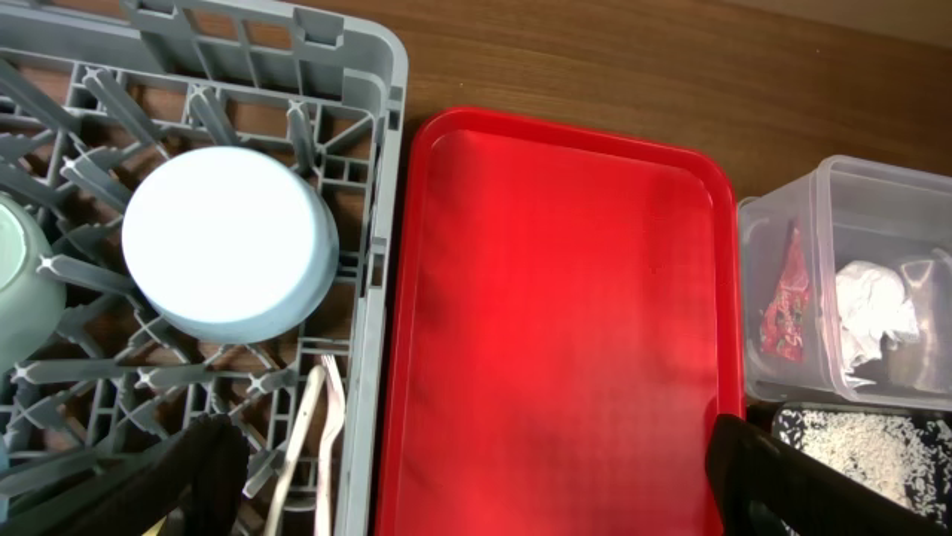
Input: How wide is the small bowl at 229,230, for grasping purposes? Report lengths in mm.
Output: About 111 millimetres across.
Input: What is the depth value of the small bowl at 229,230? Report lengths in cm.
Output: I'd estimate 25.4 centimetres.
